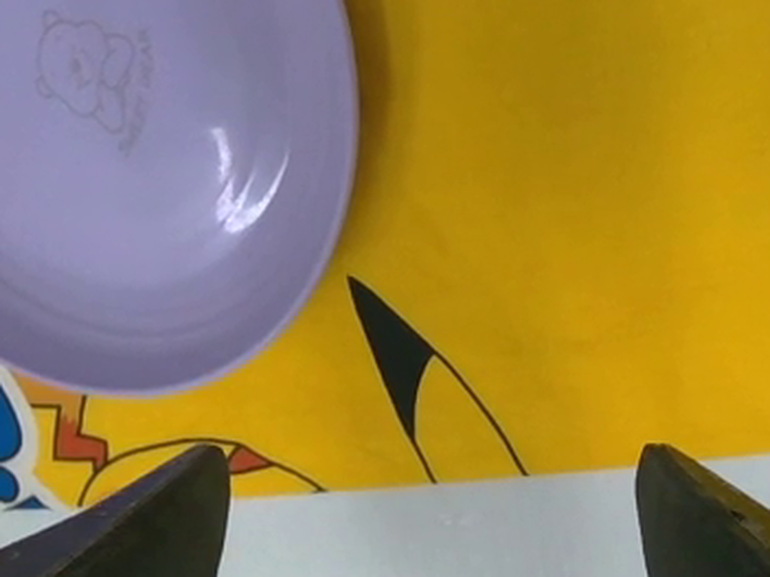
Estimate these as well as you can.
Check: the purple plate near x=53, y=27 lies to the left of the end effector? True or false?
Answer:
true
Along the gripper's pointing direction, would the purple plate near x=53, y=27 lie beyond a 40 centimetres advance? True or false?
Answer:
false
